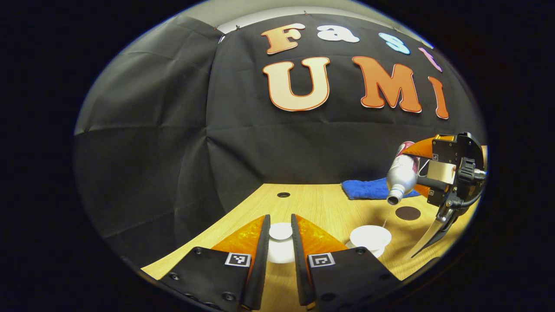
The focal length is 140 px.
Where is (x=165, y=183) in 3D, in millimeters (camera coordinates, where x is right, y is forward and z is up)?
(-412, 379, -99)

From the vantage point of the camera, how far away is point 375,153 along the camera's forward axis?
0.534 meters

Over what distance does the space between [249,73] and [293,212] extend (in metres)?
0.761

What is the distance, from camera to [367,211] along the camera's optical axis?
353 mm

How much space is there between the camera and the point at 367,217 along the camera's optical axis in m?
0.317

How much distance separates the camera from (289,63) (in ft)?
1.737

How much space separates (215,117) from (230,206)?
0.586 meters

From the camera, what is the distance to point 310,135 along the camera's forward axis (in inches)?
24.32

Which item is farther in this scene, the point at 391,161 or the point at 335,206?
the point at 391,161

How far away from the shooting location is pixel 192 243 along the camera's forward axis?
22.1cm

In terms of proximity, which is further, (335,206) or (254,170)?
(254,170)

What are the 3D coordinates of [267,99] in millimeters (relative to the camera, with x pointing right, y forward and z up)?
(-50, 618, 335)

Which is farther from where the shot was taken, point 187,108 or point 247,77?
point 247,77

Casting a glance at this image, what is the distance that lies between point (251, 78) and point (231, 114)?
246mm

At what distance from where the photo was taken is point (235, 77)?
60.0cm

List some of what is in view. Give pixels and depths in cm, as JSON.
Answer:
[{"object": "wooden table", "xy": [312, 203], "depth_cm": 48.5}, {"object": "teacup lid", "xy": [280, 240], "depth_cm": 10.4}]

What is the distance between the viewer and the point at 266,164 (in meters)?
0.712

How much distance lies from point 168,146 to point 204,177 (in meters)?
0.262
